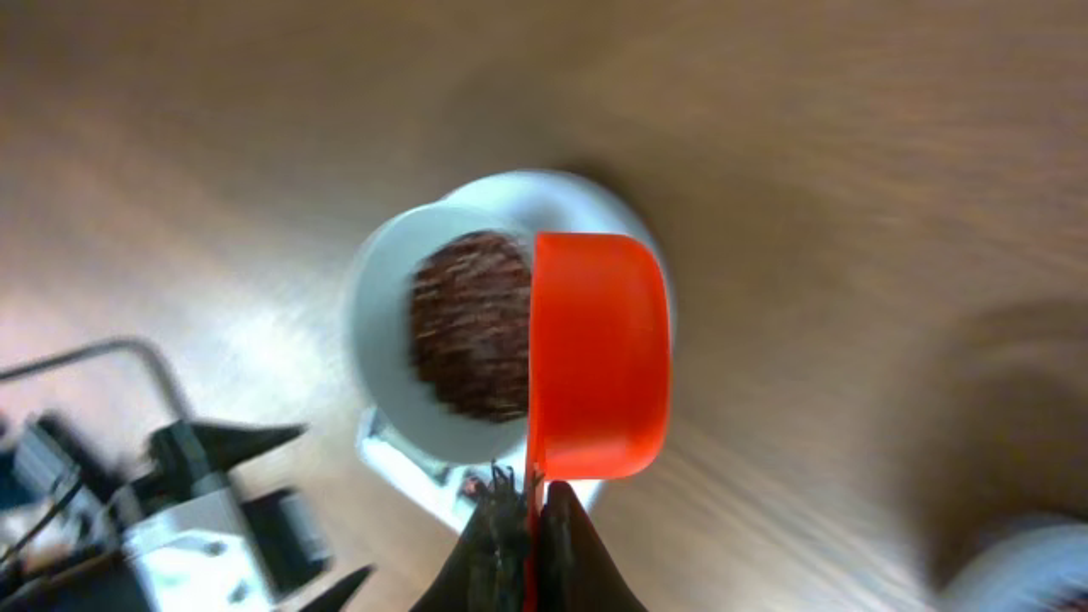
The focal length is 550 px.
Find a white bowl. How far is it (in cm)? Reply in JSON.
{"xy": [454, 439], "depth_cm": 27.0}
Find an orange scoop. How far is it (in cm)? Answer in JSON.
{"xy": [599, 308], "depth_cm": 10.5}
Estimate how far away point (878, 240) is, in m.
0.247
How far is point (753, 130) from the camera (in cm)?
26.4
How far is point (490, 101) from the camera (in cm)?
32.2
